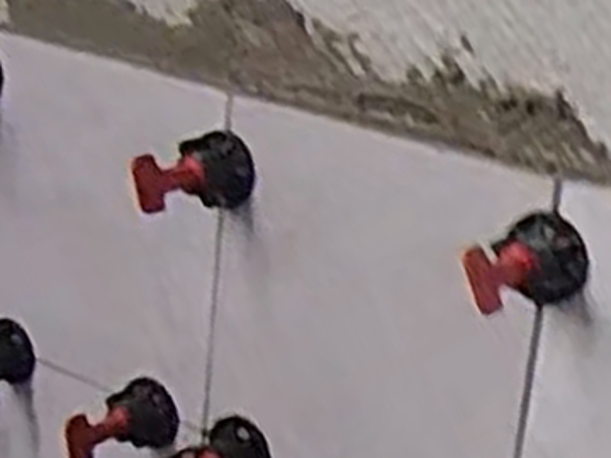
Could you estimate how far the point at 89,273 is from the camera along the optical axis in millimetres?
623

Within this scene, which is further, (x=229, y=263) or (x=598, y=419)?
(x=229, y=263)

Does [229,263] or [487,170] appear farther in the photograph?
[229,263]

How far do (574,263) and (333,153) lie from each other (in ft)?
0.358

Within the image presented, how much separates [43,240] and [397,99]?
0.202m

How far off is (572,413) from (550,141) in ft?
0.317

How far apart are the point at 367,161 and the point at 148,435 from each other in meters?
0.167

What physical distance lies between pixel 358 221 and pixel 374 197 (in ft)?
0.037

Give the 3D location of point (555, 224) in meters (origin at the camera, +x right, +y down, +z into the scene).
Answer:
(0.086, -0.001, 0.460)

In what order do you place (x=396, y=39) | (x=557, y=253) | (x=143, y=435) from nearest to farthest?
1. (x=557, y=253)
2. (x=396, y=39)
3. (x=143, y=435)

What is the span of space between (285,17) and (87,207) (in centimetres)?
13.7

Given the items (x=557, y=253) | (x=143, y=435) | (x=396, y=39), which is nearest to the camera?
(x=557, y=253)

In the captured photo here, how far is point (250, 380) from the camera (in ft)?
1.849

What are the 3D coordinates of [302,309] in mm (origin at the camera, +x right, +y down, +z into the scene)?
(-1, 32, 540)

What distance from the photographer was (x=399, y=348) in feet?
1.699

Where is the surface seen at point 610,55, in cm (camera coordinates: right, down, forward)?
(10.4, -5.9, 45.7)

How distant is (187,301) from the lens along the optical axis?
591 millimetres

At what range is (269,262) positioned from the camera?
545mm

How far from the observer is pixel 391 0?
0.512m

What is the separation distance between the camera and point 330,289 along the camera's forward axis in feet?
1.736

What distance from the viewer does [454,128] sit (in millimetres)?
499

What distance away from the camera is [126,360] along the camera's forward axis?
61.7 cm
